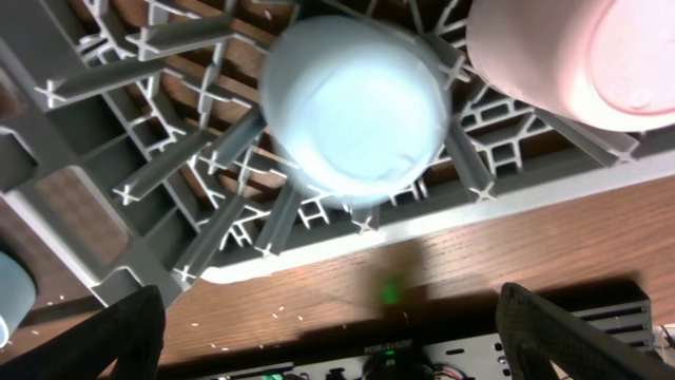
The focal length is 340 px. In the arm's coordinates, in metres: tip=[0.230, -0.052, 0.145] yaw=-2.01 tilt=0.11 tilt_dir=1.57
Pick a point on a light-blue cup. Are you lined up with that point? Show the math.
Light-blue cup: at (17, 286)
Going straight down, the gripper lands at: (358, 135)
Offset right in the picture ≈ -0.324 m
Offset up in the picture ≈ -0.163 m
Picture right, in the arm's axes = (cos(yaw), sin(yaw)) = (cos(-2.01), sin(-2.01)) = (-0.425, -0.905)
Picture up, in the arm's axes = (-sin(yaw), cos(yaw)) = (0.905, -0.425)
Move = offset right × picture right + offset up × picture up = -0.324 × (-0.425, -0.905) + (-0.163) × (0.905, -0.425) = (-0.010, 0.362) m
Goal = tip + move = (0.230, -0.052) + (-0.010, 0.362) = (0.220, 0.310) m
Distance to move = √((-0.010)² + 0.362²) = 0.362 m
Lined up (within 0.02 m)? 0.362 ≥ 0.02, so no
